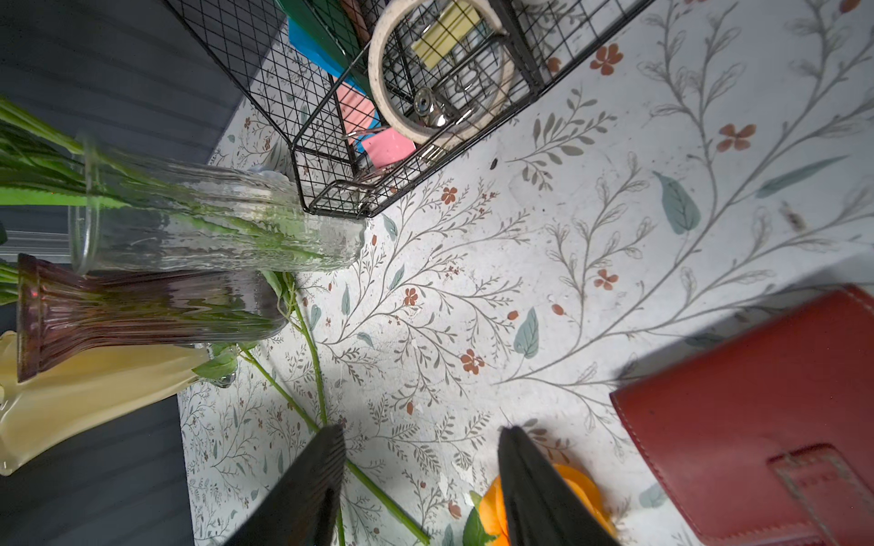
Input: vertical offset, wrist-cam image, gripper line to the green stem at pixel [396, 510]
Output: Down by 22.9 centimetres.
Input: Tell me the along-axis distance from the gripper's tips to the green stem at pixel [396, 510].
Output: Around 9.8 centimetres.
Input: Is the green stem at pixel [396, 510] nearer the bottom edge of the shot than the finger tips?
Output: Yes.
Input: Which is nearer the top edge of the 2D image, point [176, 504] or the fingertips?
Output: The fingertips.
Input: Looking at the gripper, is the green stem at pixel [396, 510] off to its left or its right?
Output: Left.
